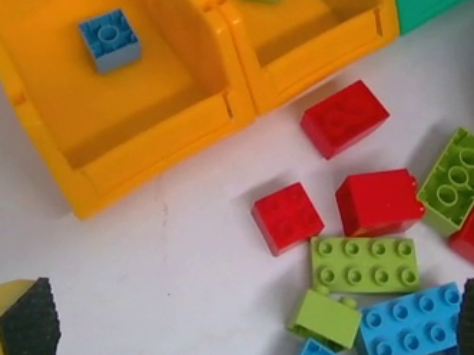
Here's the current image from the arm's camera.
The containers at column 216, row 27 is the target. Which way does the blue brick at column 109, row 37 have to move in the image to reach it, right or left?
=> right
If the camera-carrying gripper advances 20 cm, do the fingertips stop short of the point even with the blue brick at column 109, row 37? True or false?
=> true
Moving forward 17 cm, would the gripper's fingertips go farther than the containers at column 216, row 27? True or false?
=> false
